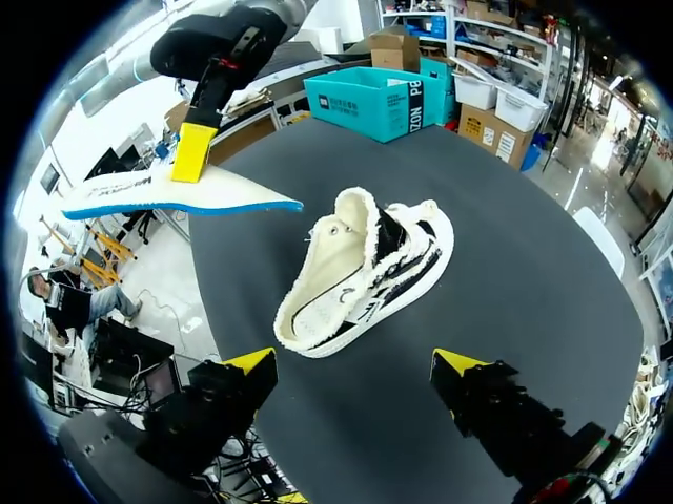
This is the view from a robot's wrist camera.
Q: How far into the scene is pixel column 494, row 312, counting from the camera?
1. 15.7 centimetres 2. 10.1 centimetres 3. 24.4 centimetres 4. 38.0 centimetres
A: 3. 24.4 centimetres
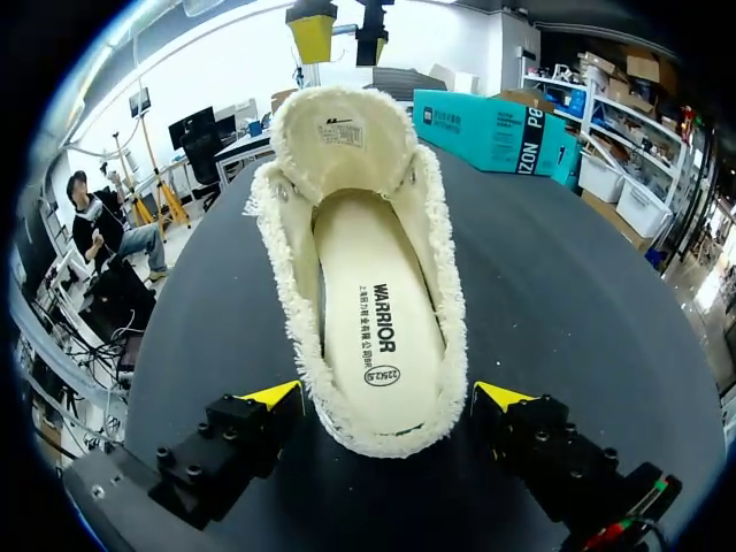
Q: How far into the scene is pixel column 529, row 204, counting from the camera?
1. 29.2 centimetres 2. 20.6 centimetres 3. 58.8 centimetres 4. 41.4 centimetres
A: 1. 29.2 centimetres
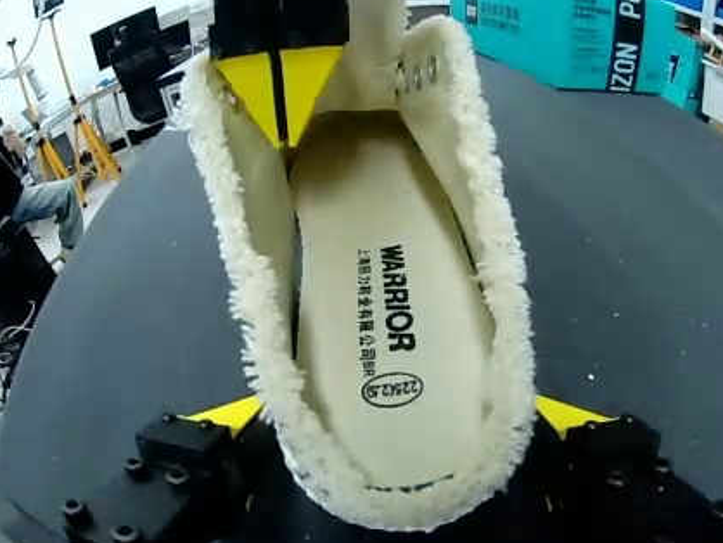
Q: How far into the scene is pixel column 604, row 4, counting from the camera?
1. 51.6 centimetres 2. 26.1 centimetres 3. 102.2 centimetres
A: 2. 26.1 centimetres
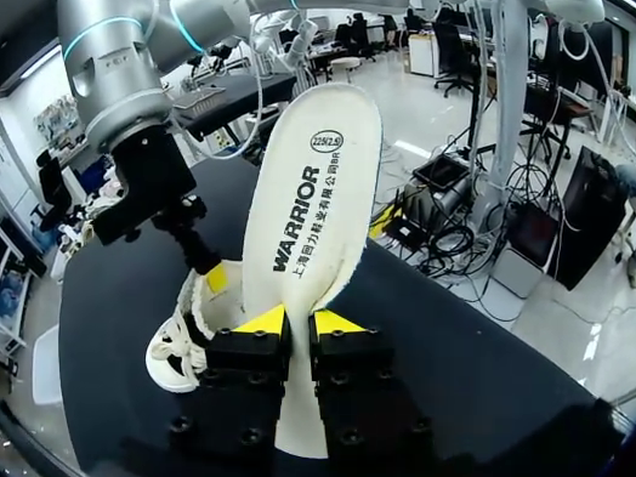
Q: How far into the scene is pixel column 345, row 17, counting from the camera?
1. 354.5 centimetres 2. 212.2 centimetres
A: 1. 354.5 centimetres
